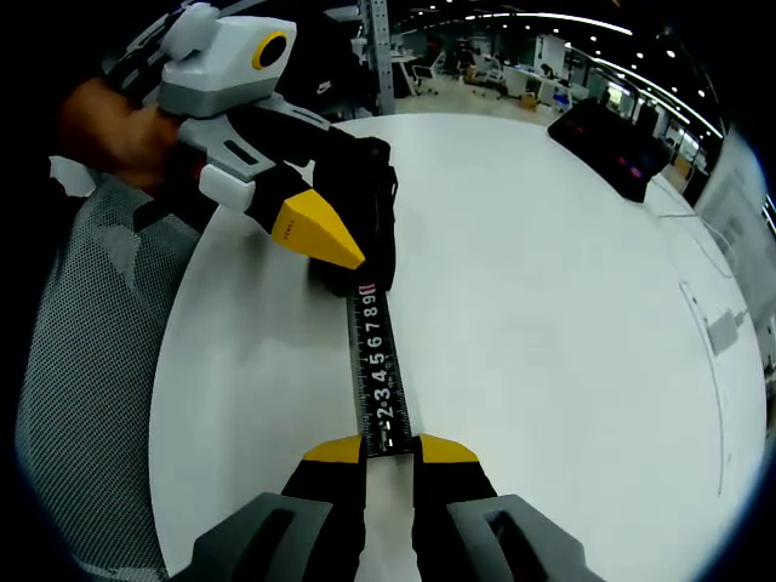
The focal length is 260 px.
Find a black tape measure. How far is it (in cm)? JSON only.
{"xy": [383, 418], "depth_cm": 11.2}
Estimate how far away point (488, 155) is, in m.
0.27
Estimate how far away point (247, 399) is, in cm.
14.4
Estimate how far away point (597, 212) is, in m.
0.21
